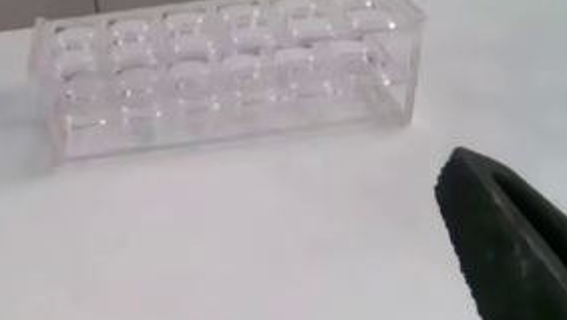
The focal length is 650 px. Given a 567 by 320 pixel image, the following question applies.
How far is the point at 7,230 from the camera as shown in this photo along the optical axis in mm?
357

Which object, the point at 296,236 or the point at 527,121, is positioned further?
the point at 527,121

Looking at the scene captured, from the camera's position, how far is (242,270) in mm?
335

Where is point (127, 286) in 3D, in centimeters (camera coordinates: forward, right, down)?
(32.3, -7.9, 6.5)

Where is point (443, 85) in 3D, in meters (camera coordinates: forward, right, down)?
(0.490, 0.106, -0.051)

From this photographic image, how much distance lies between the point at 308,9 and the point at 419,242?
166 millimetres

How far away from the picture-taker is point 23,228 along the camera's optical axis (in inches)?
14.15

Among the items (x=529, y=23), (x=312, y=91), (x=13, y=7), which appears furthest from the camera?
(x=13, y=7)

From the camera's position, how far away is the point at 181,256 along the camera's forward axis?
343mm

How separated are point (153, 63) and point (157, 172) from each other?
68 mm

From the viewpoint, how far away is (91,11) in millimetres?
1395

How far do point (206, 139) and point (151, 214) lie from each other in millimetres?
80

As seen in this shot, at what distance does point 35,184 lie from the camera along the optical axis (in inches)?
15.49

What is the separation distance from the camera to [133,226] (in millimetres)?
363

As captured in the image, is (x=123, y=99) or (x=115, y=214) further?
(x=123, y=99)

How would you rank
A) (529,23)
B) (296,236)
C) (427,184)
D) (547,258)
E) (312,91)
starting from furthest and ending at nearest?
1. (529,23)
2. (312,91)
3. (427,184)
4. (296,236)
5. (547,258)

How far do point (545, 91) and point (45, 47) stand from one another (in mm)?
331

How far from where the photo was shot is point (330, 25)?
414 mm

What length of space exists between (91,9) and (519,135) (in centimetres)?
115.4

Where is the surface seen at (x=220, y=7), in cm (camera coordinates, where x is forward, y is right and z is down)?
(43.8, -4.3, -10.1)

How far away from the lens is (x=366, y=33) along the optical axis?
1.357 ft

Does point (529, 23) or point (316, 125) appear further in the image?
point (529, 23)

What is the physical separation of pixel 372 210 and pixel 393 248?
1.23 inches
